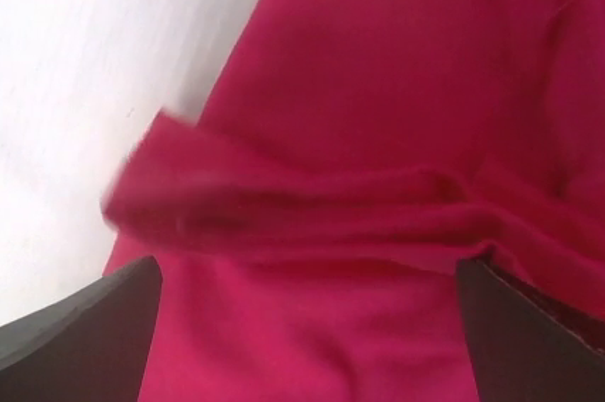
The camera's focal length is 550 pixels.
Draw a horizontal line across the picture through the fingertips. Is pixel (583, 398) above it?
no
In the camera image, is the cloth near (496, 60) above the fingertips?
yes
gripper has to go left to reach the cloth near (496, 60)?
no
